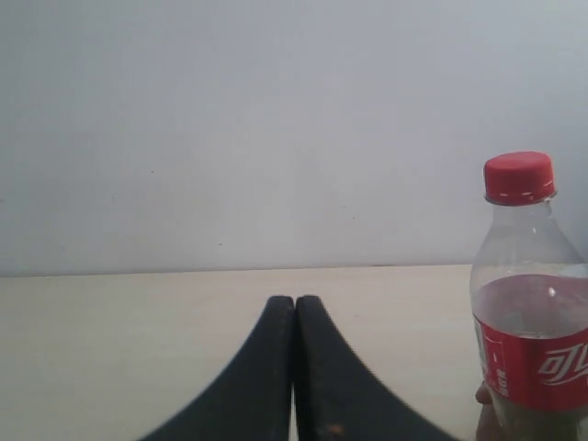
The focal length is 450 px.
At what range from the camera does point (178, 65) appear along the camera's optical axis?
61.6cm

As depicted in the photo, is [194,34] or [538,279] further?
[194,34]

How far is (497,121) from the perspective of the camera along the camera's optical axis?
0.643 metres

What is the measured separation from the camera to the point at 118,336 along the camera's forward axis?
0.554 meters

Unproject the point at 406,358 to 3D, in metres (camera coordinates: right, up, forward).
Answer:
(0.124, -0.170, 0.496)

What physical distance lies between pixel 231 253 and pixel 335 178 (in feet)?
0.668

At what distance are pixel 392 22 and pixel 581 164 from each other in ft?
1.144

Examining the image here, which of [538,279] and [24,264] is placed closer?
[538,279]

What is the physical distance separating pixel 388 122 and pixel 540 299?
1.393 ft

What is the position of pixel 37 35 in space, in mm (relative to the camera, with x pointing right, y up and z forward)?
(-338, 222, 604)

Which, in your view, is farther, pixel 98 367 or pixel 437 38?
pixel 437 38

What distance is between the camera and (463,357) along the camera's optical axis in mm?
496

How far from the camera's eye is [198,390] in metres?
0.458

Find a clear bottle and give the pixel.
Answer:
(531,303)

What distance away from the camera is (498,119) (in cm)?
64.2

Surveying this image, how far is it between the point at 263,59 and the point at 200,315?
35.1 centimetres

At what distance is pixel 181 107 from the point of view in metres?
0.637

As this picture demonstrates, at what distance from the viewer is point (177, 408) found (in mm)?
435
